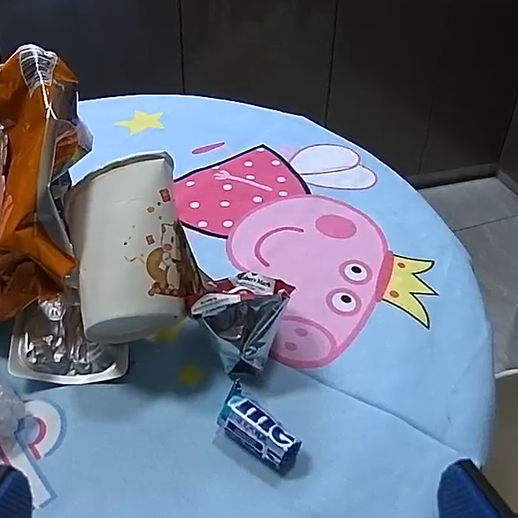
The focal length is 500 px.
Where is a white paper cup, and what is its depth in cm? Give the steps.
Pixel: (123, 247)
Edges: (75, 260), (184, 238)
Apparent span = √((184 - 75)² + (260 - 238)²) = 111 px
True span ≈ 5.5 cm
Depth = focal length × true span / apparent span = 500 × 5.5 / 111 = 24.8 cm
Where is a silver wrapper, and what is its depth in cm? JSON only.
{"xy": [245, 320], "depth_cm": 23.6}
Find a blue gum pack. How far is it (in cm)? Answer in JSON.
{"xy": [262, 435], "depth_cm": 22.1}
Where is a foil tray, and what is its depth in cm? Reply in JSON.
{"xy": [66, 353], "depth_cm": 26.3}
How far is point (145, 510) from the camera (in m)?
0.216
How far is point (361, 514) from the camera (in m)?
0.212
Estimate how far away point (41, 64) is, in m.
0.230
